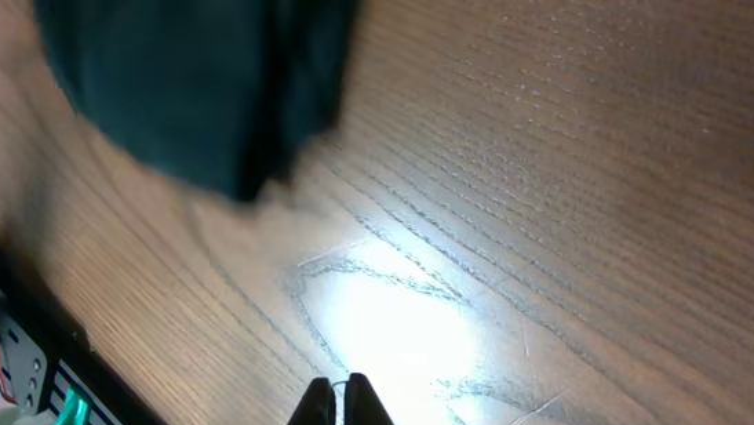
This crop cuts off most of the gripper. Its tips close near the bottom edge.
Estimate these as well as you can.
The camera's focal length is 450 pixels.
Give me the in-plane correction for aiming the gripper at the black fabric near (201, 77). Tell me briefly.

Jog 7.6 centimetres to the left and 5.4 centimetres up.

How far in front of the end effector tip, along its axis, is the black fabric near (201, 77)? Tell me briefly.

18.9 centimetres from the fingertips.

